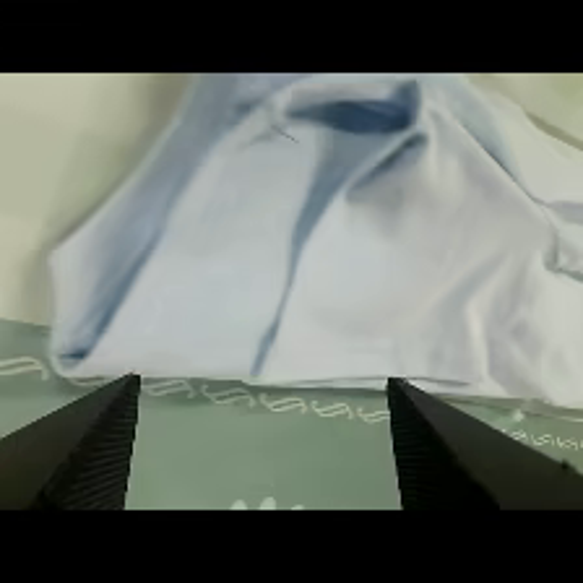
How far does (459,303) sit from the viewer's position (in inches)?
14.90

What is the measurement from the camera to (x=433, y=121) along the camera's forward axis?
1.075 ft

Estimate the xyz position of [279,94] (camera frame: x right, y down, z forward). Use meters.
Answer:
(0.004, -0.093, 0.281)

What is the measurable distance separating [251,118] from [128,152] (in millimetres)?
57

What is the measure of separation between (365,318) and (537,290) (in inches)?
5.37

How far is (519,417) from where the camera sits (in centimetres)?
44.3

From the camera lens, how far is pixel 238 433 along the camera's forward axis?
32.2 centimetres

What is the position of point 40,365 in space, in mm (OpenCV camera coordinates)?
(-96, 27, 260)

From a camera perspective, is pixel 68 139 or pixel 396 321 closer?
pixel 68 139

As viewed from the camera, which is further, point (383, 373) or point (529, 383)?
point (529, 383)

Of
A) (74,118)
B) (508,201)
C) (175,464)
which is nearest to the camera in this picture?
(74,118)

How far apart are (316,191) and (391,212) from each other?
0.166ft

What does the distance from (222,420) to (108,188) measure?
12.9 cm

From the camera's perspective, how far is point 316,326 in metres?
0.331

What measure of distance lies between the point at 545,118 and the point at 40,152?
286 mm

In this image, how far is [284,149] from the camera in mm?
291

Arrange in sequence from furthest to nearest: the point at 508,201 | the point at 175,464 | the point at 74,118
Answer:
the point at 508,201 → the point at 175,464 → the point at 74,118

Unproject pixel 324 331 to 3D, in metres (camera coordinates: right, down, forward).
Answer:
(0.028, 0.016, 0.335)

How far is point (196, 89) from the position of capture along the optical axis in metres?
0.264

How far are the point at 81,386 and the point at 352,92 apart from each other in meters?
0.186

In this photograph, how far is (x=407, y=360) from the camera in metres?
0.371

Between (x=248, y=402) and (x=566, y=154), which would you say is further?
(x=566, y=154)

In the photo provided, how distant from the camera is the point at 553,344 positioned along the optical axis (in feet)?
1.439
